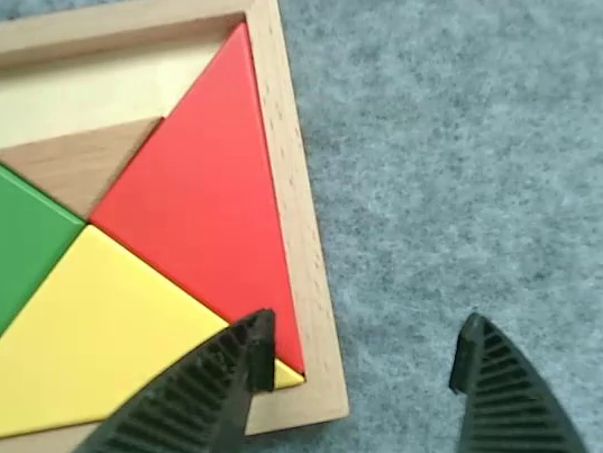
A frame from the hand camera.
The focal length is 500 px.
The red triangle at 198,199 is how far from the camera? I need it in centimeters.

13.5

When you look at this picture and think about how far things are from the camera, which would you say is nearer, the spot at pixel 149,180 or the spot at pixel 172,391?

spot at pixel 172,391

Give me the depth of the spot at pixel 94,126. I need it in centimeters.

14.6

At what distance from the camera does the spot at pixel 258,19 appear? I need it in centimeters.

14.4

Does the gap between the lens and the spot at pixel 431,395 exceed 6 cm? (Y/N)

Y

Please estimate how far the red triangle at 198,199 lies from the spot at pixel 172,391. I need it in centimeters.

5.7

Say the depth of the spot at pixel 203,232. I need it in centimeters.

13.4

